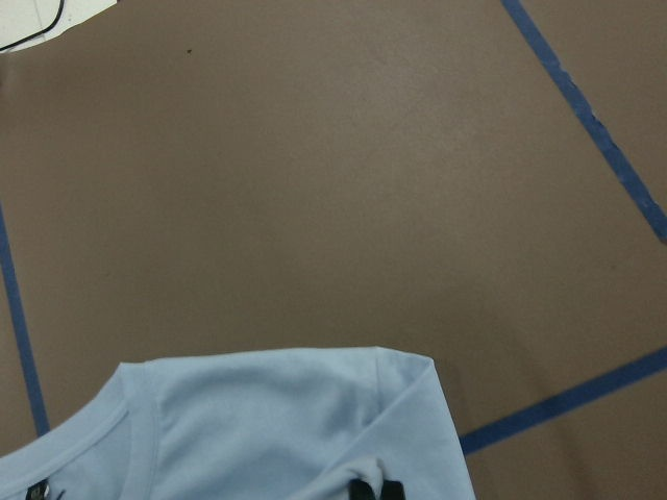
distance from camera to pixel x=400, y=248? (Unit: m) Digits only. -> 0.292
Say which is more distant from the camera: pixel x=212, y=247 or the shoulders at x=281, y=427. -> pixel x=212, y=247
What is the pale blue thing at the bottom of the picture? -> It looks like a shirt, with a neckline at its left side.
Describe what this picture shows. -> A light blue garment lies on a brown surface marked with strips of dark blue tape, with part of a white object and a black cord in the top left corner.
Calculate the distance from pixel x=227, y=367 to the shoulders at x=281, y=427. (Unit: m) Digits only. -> 0.049
